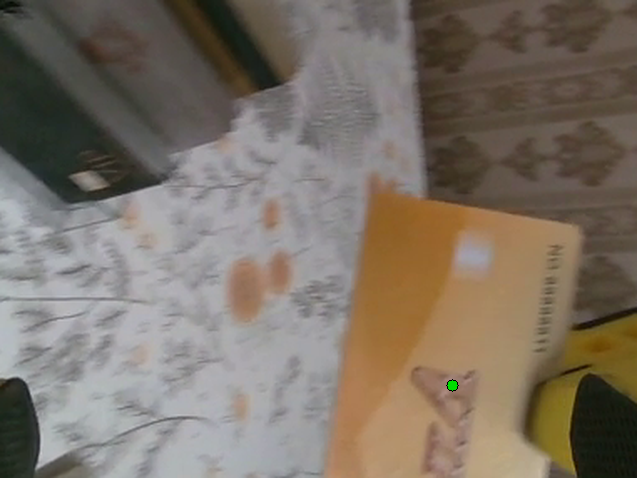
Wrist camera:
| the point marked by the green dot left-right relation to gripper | Right. |
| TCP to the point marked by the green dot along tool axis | 35 millimetres. |
